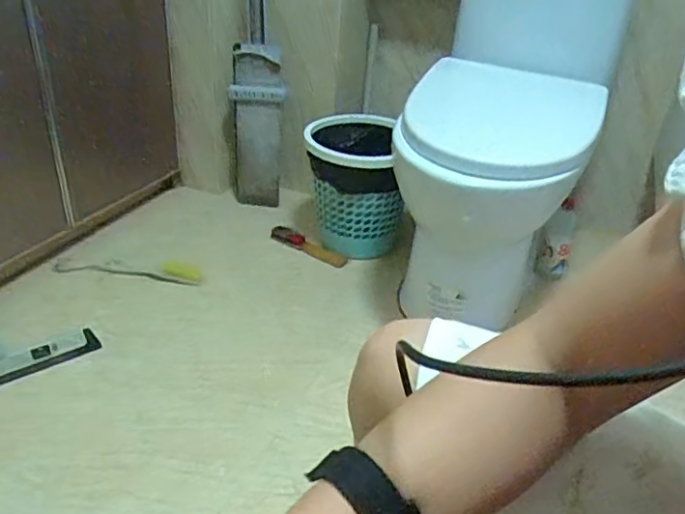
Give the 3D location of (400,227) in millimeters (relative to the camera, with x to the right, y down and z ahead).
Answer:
(128, -65, 1293)

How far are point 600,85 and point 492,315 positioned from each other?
519 millimetres

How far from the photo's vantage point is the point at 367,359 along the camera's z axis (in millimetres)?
413

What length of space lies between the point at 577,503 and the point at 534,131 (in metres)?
0.962

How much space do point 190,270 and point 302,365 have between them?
0.381 metres

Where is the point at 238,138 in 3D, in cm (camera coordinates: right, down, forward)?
(-24.3, -27.6, 137.9)

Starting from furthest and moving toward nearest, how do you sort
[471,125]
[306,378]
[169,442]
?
[471,125], [306,378], [169,442]

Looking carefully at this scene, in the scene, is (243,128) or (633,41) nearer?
(633,41)

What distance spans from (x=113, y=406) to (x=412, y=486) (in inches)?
31.53

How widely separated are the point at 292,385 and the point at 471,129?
0.599m

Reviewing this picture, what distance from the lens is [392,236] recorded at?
1.305 meters

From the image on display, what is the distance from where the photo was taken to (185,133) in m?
1.444

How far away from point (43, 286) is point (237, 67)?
628mm

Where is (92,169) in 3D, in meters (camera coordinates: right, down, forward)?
(-0.531, -0.186, 1.268)

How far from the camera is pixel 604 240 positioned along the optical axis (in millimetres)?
1319

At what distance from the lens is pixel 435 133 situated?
1.113 m

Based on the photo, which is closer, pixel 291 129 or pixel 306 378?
pixel 306 378

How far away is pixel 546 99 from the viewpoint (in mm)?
1175

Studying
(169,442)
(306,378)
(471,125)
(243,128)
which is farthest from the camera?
(243,128)

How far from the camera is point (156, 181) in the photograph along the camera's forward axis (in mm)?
1480

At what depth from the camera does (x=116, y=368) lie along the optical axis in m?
1.040

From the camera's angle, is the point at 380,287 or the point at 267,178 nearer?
the point at 380,287

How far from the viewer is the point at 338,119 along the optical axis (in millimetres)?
1336
